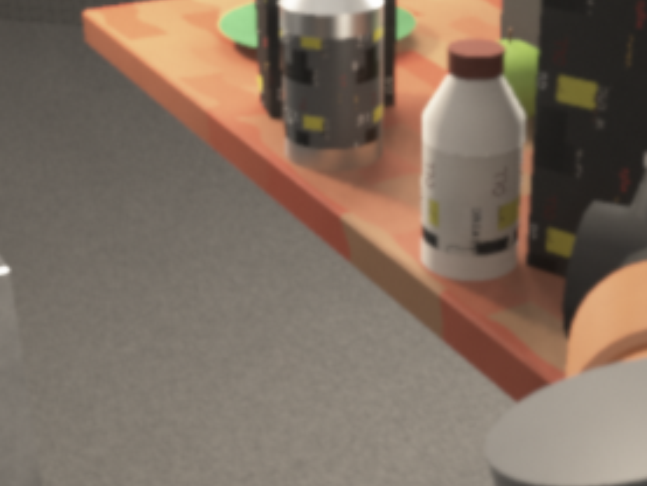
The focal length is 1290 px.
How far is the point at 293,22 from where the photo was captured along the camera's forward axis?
808 millimetres

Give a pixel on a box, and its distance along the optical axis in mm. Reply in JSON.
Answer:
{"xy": [608, 71], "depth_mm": 638}

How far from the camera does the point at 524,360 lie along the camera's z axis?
629 millimetres

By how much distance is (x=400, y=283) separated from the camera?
73.0 centimetres

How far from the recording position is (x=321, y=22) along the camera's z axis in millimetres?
798

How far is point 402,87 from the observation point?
3.223 ft

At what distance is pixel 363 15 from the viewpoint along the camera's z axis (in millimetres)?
802

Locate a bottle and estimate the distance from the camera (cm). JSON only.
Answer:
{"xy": [332, 57], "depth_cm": 80.7}

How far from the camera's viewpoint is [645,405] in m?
0.242
